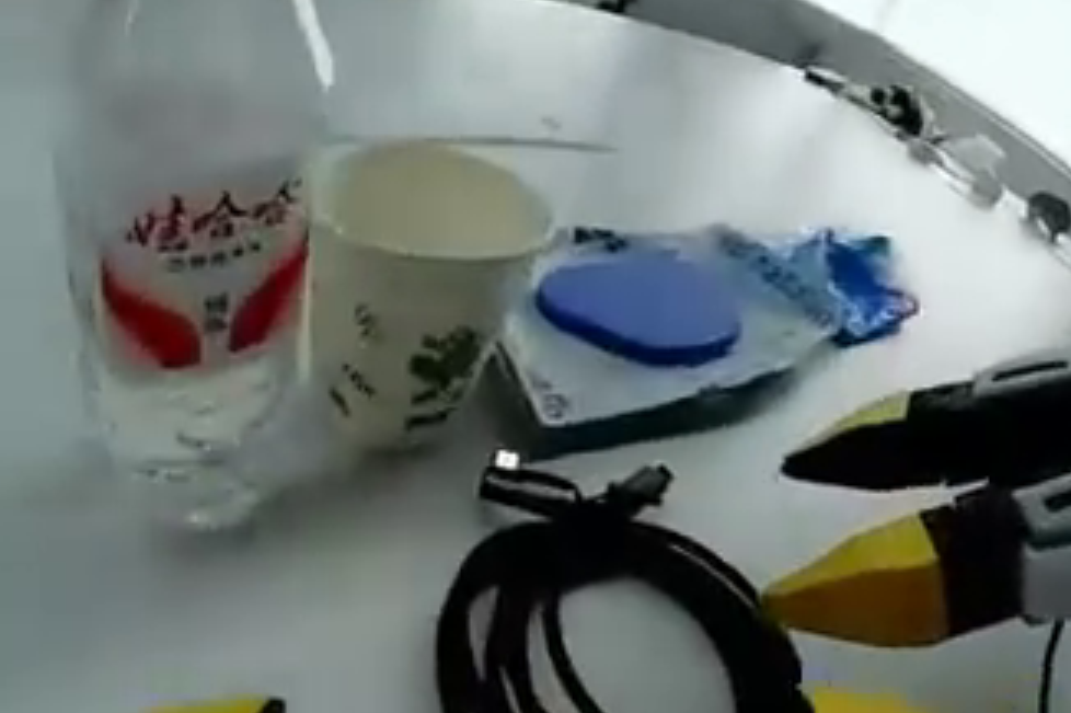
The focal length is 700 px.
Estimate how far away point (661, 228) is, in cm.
41.6
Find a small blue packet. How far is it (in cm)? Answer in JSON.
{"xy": [859, 274], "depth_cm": 43.9}
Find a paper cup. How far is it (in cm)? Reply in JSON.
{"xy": [415, 290], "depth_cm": 16.8}
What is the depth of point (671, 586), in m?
0.208
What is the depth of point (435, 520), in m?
0.204
